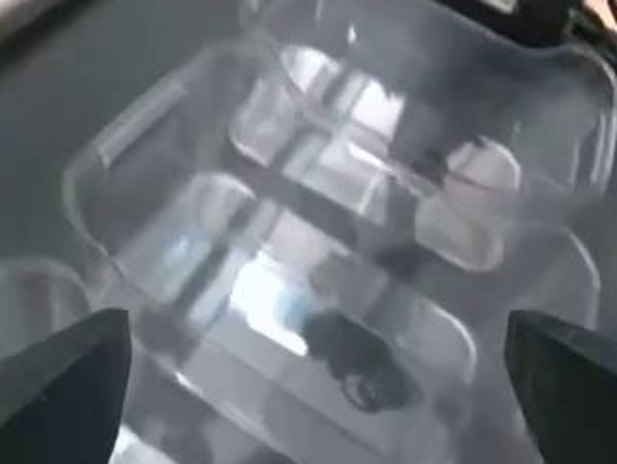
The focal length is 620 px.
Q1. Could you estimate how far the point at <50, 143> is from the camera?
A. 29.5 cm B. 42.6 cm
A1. B

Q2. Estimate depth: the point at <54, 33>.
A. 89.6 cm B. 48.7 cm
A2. B

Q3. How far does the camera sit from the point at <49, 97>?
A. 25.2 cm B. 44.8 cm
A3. B

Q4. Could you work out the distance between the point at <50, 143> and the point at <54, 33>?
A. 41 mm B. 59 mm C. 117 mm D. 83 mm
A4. C

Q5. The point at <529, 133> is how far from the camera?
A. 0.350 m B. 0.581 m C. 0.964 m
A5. B

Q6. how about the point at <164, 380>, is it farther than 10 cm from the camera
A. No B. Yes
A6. B

